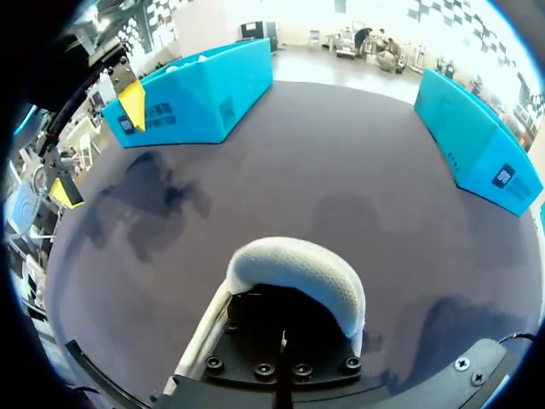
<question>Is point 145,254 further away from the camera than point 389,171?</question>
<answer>no</answer>
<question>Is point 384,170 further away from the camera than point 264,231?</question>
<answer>yes</answer>
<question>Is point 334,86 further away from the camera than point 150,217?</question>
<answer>yes</answer>
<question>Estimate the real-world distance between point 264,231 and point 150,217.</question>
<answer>6.5 inches</answer>
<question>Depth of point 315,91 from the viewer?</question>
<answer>14.6 inches</answer>
